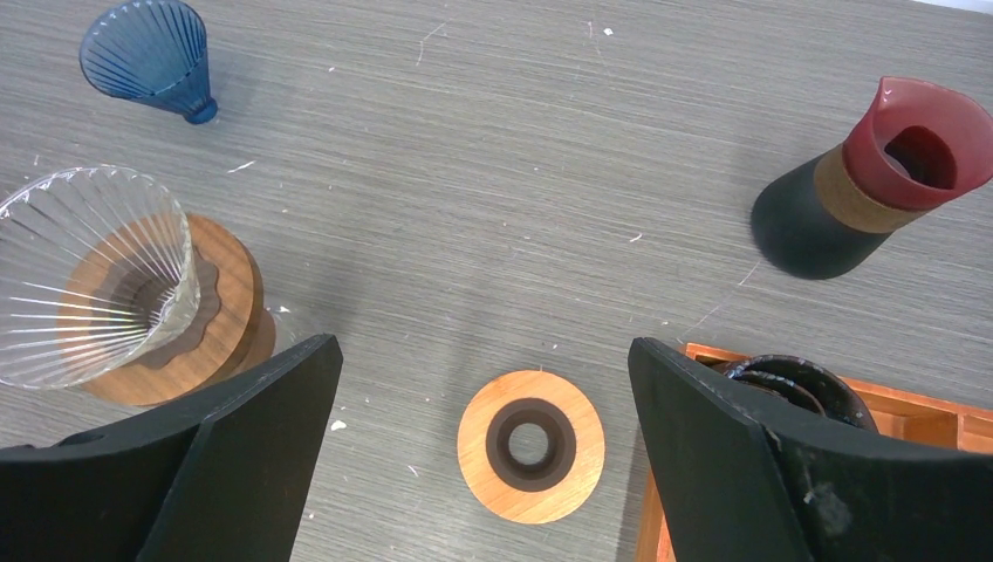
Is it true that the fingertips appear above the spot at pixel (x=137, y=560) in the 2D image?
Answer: yes
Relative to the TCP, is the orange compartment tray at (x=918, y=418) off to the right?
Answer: yes
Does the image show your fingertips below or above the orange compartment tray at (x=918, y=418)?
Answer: above
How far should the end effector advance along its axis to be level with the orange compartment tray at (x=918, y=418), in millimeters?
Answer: 68
